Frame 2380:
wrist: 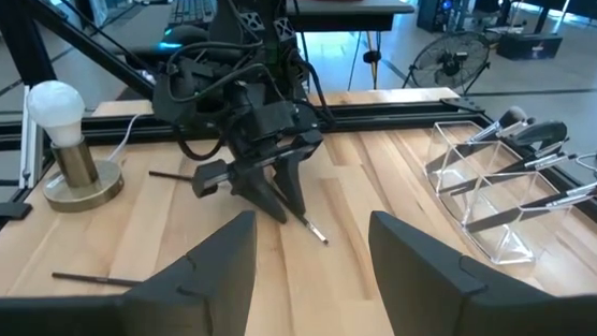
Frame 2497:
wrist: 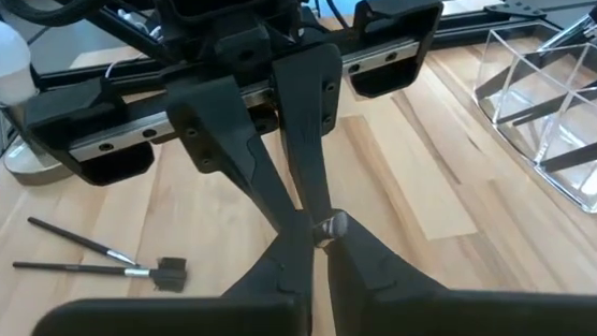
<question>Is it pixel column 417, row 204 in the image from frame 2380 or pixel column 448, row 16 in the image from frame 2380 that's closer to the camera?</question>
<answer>pixel column 417, row 204 in the image from frame 2380</answer>
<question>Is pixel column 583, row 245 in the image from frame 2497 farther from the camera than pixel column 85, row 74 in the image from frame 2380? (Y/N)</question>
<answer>N</answer>
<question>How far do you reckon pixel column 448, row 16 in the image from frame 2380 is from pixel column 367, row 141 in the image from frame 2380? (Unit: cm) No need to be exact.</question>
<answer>443</answer>
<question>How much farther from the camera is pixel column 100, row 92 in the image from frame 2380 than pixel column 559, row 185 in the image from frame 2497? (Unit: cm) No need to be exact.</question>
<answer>239</answer>
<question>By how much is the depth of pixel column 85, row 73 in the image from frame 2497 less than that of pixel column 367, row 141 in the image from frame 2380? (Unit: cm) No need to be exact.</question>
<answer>10</answer>
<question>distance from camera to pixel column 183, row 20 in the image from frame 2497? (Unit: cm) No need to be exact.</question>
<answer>14</answer>
